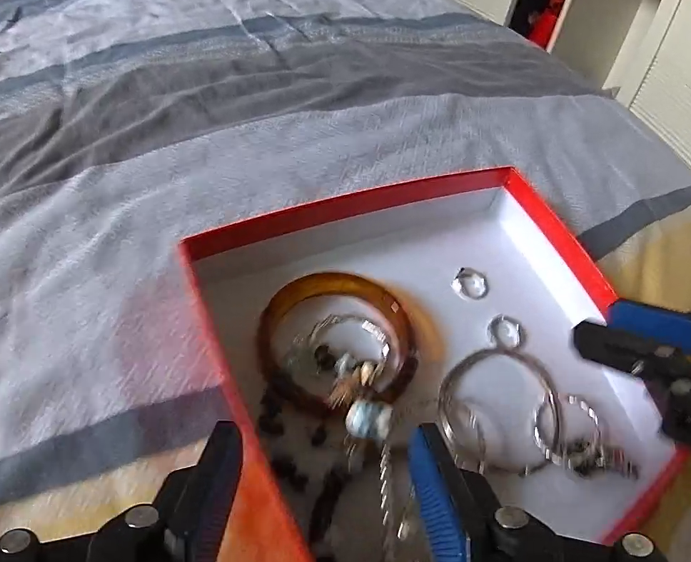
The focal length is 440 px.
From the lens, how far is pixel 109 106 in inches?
12.46

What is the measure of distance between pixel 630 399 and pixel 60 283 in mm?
332

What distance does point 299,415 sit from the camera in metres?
0.182

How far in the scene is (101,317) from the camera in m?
0.196

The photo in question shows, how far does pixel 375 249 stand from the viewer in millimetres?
247

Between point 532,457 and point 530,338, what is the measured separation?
0.070 meters

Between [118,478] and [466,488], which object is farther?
[118,478]

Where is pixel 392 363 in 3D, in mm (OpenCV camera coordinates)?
(22, 39, 203)

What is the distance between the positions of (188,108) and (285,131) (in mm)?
88

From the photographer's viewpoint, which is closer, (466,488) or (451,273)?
(466,488)

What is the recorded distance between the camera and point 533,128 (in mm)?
383

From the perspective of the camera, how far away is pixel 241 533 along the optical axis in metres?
0.146

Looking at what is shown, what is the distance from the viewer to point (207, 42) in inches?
16.61

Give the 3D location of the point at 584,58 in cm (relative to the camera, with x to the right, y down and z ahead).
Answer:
(90.5, -85.8, 133.9)

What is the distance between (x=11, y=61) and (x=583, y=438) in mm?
682

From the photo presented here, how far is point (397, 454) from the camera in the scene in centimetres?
18.1

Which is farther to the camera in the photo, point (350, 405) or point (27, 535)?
point (350, 405)

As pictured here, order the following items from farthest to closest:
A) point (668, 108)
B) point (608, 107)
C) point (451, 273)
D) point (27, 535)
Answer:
1. point (668, 108)
2. point (608, 107)
3. point (451, 273)
4. point (27, 535)

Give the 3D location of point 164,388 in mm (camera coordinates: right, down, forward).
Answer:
(-80, 47, 180)

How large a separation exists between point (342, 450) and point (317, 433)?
0.013 metres

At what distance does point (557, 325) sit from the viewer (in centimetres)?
24.4

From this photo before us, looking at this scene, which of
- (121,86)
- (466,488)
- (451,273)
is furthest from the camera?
(121,86)

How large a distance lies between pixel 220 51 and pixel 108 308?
326mm
